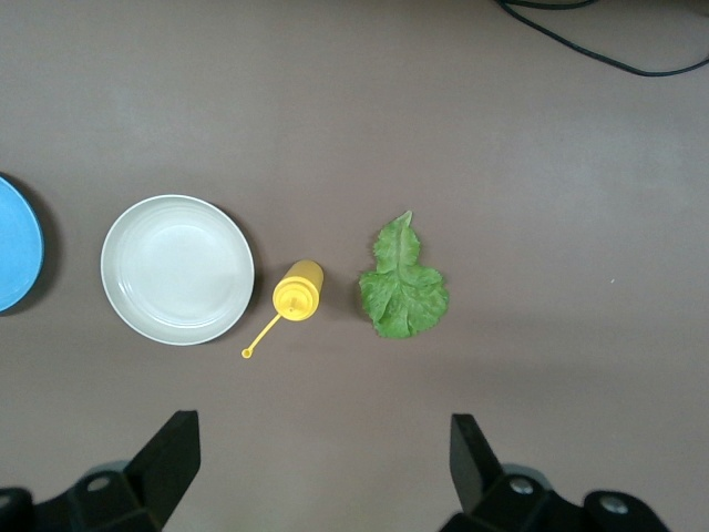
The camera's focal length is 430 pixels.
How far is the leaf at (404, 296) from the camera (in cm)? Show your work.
Actual size ≈ 13.9 cm
Edge pixels: (378, 240), (421, 331)
Apparent size = √((421 - 378)² + (331 - 240)²) = 101 px
Depth = focal length · actual size / apparent size = 430 · 13.9 / 101 = 59.2 cm
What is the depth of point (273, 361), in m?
0.603
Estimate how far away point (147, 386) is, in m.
0.605
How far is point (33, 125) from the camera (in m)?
0.548
